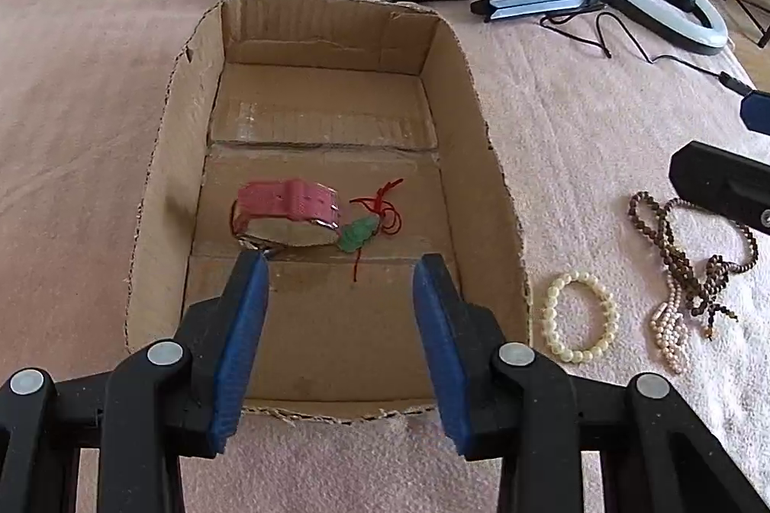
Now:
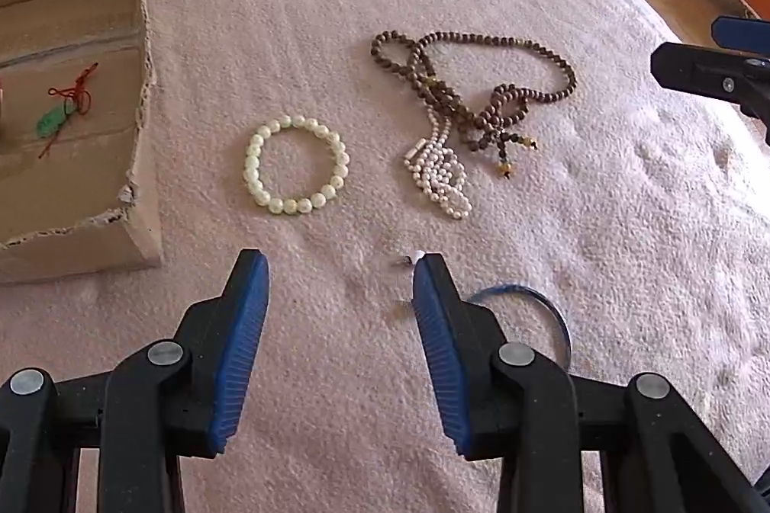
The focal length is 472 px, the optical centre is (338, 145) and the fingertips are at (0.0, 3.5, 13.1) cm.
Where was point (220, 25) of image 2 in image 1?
[507, 156]
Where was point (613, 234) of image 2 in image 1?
[762, 390]
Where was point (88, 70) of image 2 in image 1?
[391, 183]
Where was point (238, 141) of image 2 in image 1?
[535, 288]
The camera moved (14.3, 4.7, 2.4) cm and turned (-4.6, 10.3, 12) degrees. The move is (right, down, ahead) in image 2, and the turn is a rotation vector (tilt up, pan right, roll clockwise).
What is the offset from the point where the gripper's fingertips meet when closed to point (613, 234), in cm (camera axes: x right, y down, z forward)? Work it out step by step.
In image 1: (762, 390)
Lens distortion: too large to triangulate
Depth by eye ≈ 25.8 cm
Right of the camera ≈ 17.5 cm
Down from the camera ≈ 5.6 cm
Offset = (right, down, depth) − fingertips = (17.5, 5.6, 25.8) − (0.0, 3.5, 13.1) = (17.5, 2.1, 12.7) cm
Between the fingers? no
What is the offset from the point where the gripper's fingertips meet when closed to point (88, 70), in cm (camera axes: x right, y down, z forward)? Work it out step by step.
In image 1: (391, 183)
Lens distortion: too large to triangulate
Depth by eye ≈ 27.2 cm
Right of the camera ≈ -16.2 cm
Down from the camera ≈ -4.9 cm
Offset = (right, down, depth) − fingertips = (-16.2, -4.9, 27.2) − (0.0, 3.5, 13.1) = (-16.2, -8.4, 14.1) cm
Between the fingers? no
